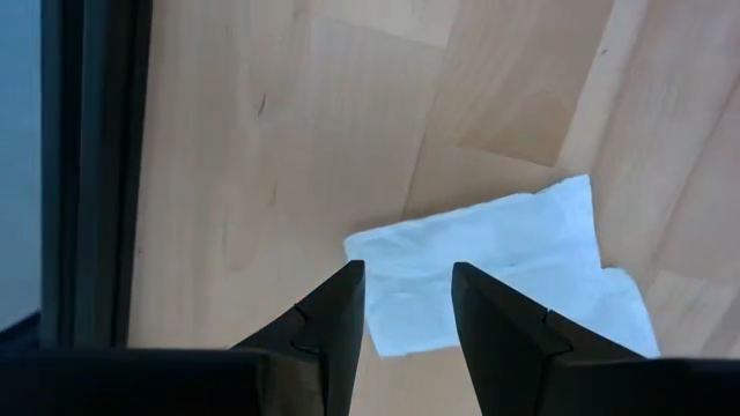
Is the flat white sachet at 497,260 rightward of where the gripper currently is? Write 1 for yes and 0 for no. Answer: 1
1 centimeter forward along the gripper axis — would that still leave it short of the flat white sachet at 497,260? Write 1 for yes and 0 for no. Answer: 1
